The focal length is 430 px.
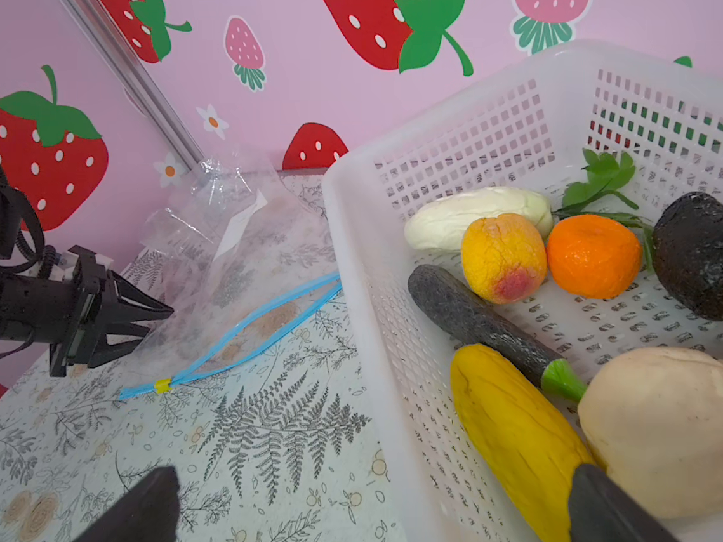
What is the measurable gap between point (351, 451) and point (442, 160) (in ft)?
0.83

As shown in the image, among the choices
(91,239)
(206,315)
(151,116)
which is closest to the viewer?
(206,315)

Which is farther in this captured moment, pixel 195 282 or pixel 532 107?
pixel 195 282

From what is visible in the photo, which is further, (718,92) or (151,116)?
(151,116)

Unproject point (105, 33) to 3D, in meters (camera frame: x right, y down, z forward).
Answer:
(-0.408, -0.357, 0.677)

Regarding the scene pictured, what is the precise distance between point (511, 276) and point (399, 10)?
0.32m

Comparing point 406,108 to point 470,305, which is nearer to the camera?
point 470,305

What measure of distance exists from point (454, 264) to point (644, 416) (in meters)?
0.23

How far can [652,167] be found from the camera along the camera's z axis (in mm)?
317

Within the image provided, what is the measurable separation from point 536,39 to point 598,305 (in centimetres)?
25.6

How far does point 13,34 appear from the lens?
603 mm

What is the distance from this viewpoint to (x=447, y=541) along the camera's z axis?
6.46 inches

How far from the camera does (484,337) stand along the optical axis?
11.65 inches

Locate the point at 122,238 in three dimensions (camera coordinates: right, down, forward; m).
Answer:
(-0.408, -0.054, 0.744)

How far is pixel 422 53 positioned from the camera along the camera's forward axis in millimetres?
471

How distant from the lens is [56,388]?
0.54 meters

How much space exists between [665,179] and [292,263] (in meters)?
0.37

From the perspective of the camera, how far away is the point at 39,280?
0.41m

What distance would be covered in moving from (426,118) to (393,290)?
0.16 m

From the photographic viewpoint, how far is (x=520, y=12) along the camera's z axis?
1.293 feet

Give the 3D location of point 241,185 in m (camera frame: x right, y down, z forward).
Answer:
(-0.201, -0.138, 0.723)

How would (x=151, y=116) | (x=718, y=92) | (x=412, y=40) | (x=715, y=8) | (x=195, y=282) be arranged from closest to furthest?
(x=718, y=92) → (x=715, y=8) → (x=412, y=40) → (x=195, y=282) → (x=151, y=116)

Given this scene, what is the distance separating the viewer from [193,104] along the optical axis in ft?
2.40
